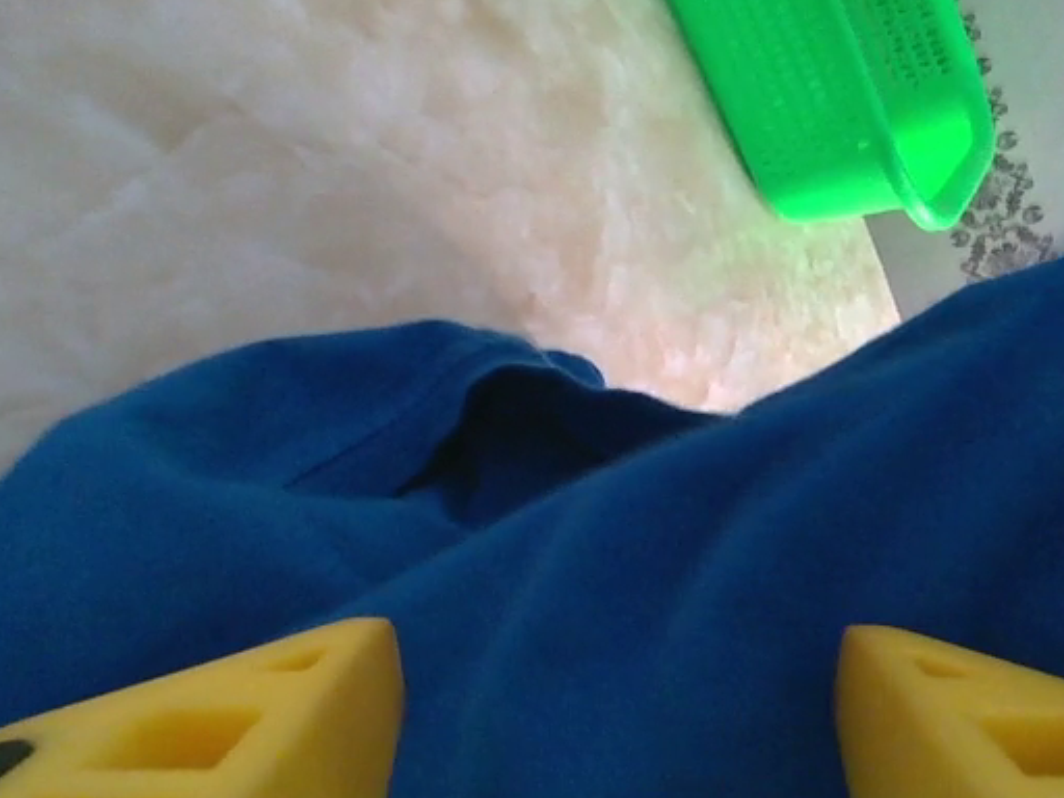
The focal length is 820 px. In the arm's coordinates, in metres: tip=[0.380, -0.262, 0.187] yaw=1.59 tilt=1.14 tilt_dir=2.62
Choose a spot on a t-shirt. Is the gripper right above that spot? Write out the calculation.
T-shirt: pixel (618, 578)
Where the gripper would land: (102, 699)
Offset right in the image ~ 0.017 m
Offset up in the image ~ 0.014 m
Image right, in the arm's axes = (cos(yaw), sin(yaw)) = (cos(1.59), sin(1.59)) = (-0.019, 1.000)
Image up, in the arm's axes = (-sin(yaw), cos(yaw)) = (-1.000, -0.019)
Move = offset right * image right + offset up * image up = 0.017 * (-0.019, 1.000) + 0.014 * (-1.000, -0.019) = (-0.014, 0.017) m
Goal = tip + move = (0.380, -0.262) + (-0.014, 0.017) = (0.366, -0.245) m
Distance to move = sqrt((-0.014)**2 + 0.017**2) = 0.022 m
Lined up (within 0.02 m)? 0.022 >= 0.02, so no
